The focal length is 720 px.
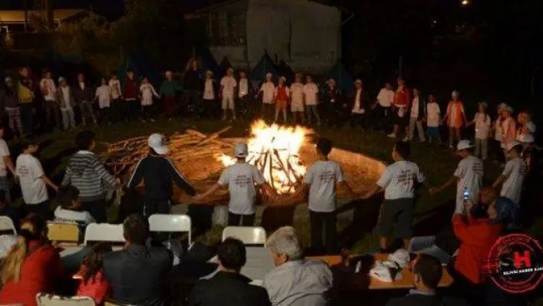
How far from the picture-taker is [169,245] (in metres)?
8.27

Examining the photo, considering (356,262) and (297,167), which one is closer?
(356,262)

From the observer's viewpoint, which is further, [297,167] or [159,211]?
[297,167]

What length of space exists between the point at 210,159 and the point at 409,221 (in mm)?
7569

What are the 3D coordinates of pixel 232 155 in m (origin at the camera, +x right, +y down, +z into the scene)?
(-0.88, 0.05, 16.39)

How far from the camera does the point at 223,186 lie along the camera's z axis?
10.3m

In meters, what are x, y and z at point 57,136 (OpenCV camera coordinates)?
(-5.78, -0.46, 19.48)

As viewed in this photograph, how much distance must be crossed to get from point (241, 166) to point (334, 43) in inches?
1002

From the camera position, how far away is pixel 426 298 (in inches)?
230

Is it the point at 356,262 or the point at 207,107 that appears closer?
the point at 356,262

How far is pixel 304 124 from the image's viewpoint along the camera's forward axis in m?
21.2

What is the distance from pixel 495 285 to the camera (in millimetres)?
7656

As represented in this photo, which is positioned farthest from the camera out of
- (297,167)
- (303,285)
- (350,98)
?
(350,98)

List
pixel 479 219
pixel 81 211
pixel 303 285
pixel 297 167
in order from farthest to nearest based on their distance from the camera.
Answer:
pixel 297 167 → pixel 81 211 → pixel 479 219 → pixel 303 285

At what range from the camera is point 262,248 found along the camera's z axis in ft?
27.6

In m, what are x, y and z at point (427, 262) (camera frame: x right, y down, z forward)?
(1.28, 0.90, 5.90)

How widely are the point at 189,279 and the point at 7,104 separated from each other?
12.8 m

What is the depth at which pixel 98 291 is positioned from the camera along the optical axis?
6895 millimetres

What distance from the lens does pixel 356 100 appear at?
2066 centimetres

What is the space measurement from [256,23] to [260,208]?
24282 mm

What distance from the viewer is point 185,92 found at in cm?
2297

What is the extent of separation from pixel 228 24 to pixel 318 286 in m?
30.6

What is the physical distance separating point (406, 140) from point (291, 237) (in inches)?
519
